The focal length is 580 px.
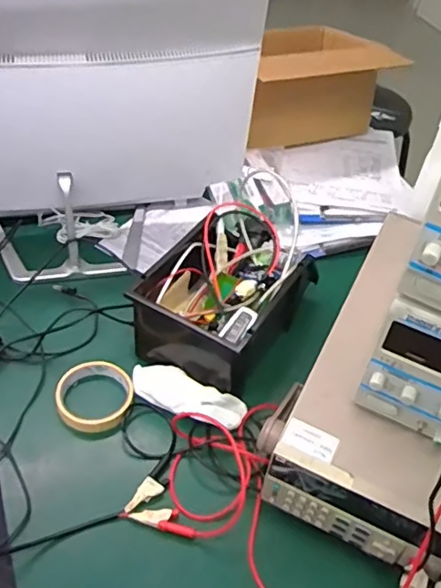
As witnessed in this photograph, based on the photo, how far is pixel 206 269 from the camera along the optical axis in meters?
0.767

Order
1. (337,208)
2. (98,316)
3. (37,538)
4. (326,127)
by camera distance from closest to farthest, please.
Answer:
1. (37,538)
2. (98,316)
3. (337,208)
4. (326,127)

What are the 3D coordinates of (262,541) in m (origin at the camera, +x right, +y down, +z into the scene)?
(0.043, 0.253, 0.591)

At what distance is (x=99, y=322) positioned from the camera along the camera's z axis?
778 mm

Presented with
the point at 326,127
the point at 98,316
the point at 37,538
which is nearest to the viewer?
the point at 37,538

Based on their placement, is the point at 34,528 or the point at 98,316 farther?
the point at 98,316

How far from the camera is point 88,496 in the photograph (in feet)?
2.001

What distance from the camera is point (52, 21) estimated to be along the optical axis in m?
0.738

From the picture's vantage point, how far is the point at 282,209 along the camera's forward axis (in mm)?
936

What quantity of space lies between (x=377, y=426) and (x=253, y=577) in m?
0.193

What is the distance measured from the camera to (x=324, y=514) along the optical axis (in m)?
0.570

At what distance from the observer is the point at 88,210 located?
3.051 ft

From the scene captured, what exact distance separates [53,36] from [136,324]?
0.387 meters

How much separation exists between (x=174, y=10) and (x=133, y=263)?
35.4 centimetres

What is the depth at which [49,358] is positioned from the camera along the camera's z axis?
740 millimetres

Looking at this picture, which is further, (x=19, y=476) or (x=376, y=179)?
(x=376, y=179)

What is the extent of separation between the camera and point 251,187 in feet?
3.048

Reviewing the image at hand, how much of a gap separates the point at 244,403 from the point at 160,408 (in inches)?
4.00

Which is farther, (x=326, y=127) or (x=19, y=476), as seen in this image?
(x=326, y=127)

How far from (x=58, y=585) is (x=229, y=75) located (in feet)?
2.136

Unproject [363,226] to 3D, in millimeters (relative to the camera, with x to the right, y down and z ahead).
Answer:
(238, -112, 970)

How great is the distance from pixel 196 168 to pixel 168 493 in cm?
49.5

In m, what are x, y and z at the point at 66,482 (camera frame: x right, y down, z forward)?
(-0.165, 0.202, 0.622)
